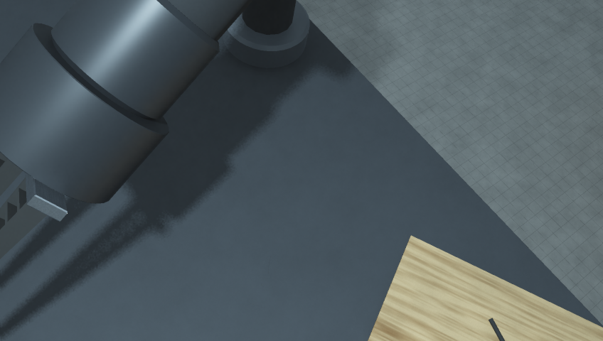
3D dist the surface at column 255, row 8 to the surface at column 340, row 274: 0.3m
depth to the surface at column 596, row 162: 1.5m
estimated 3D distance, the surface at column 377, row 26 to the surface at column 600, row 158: 0.7m
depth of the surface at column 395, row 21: 1.7m
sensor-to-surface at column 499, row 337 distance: 0.5m
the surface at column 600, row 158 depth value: 1.5m
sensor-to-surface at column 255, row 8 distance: 0.6m
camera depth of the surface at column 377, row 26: 1.7m
